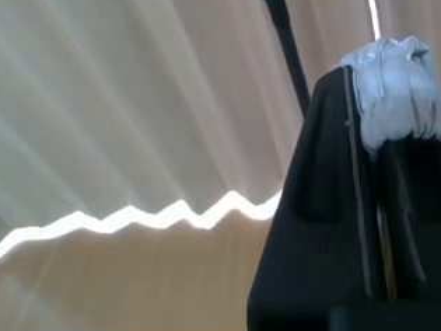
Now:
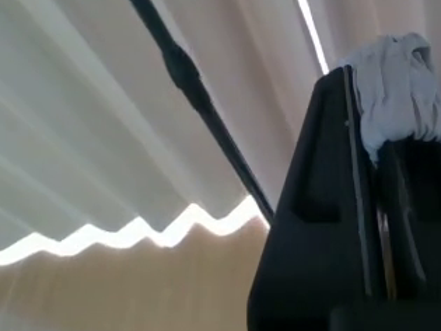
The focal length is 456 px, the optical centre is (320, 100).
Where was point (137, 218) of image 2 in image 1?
[180, 200]
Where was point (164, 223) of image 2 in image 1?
[204, 207]
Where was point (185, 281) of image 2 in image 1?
[221, 261]
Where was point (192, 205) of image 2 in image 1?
[232, 191]
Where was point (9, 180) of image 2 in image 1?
[67, 146]
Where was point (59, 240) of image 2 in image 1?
[100, 219]
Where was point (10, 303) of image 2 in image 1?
[47, 275]
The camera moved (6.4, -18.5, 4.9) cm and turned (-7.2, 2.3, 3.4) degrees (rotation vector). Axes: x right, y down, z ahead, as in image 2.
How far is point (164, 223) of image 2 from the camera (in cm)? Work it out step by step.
Match in image 1: (204, 207)
Lens distortion: small
Without the rotation = (204, 207) rotated by (7.2, -2.3, -3.4) degrees = (192, 156)
Disparity in y = 156 - 223 = -67 px
Pixels from centre = 156 - 100 = 56 px
Depth = (focal length * move down - pixels from centre * move ahead) / disparity = (456 * (-18.5) - 56 * 4.9) / (-67) = (-8436 - 274.4) / (-67) = -8710.4 / (-67) = 130.0 cm
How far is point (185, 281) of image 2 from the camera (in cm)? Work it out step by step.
Match in image 1: (221, 261)
Lens distortion: small
Without the rotation = (221, 261) rotated by (7.2, -2.3, -3.4) degrees = (213, 206)
Disparity in y = 206 - 281 = -75 px
Pixels from centre = 206 - 100 = 106 px
Depth = (focal length * move down - pixels from centre * move ahead) / disparity = (456 * (-18.5) - 106 * 4.9) / (-75) = (-8436 - 519.4) / (-75) = -8955.4 / (-75) = 119.4 cm
